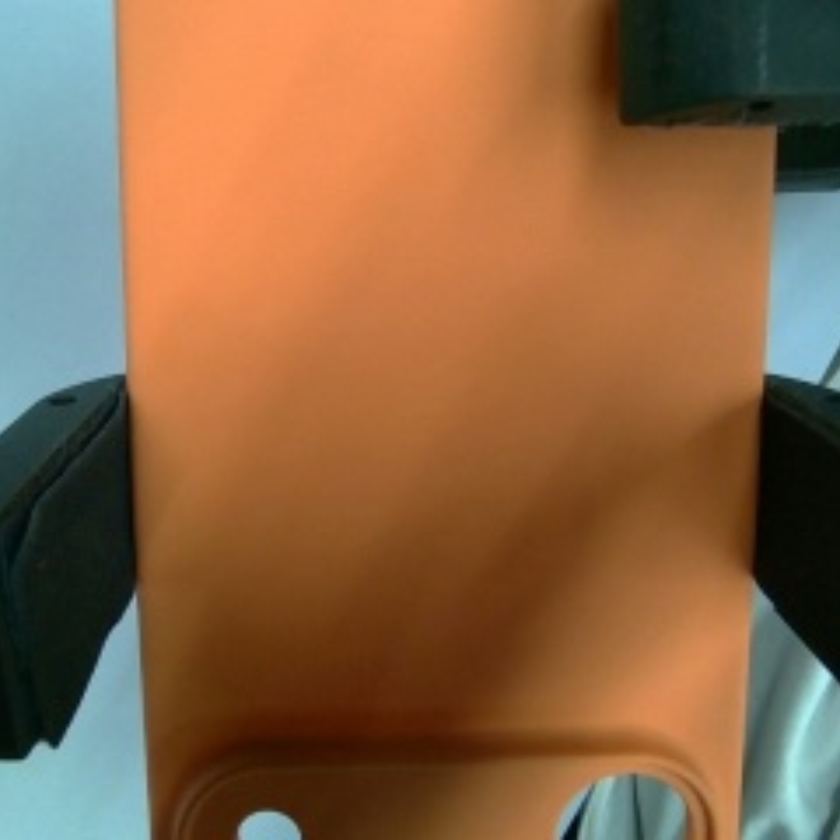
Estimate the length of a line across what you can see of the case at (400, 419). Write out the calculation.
Real span: about 6.8 cm
Edges: (134, 419), (757, 419)
Span in pixels = 757 - 134 = 623 px
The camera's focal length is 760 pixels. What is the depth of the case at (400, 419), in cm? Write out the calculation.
Distance = focal length * real span / span in pixels = 760 * 6.8 / 623 = 8.3 cm
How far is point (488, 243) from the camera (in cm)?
8.0
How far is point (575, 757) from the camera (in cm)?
8.4
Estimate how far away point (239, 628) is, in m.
0.09
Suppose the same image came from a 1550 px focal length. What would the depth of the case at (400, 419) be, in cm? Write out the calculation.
Distance = focal length * real span / span in pixels = 1550 * 6.8 / 623 = 16.9 cm
